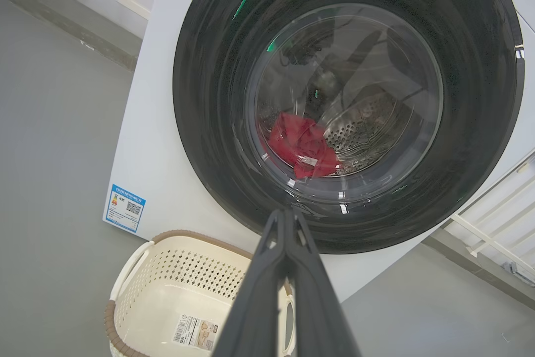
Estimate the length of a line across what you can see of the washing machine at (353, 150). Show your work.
Physical size ≈ 68.1 cm
Endpoints: (116, 150), (533, 150)
Size in pixels = 533 - 116 = 417 px
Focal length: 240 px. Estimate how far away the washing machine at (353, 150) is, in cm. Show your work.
Depth = focal length * physical size / size in pixels = 240 * 68.1 / 417 = 39.2 cm
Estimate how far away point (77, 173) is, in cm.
54.8
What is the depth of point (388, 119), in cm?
41.1
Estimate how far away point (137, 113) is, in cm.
36.2
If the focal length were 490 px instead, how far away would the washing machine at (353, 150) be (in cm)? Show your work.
Depth = focal length * physical size / size in pixels = 490 * 68.1 / 417 = 80.0 cm
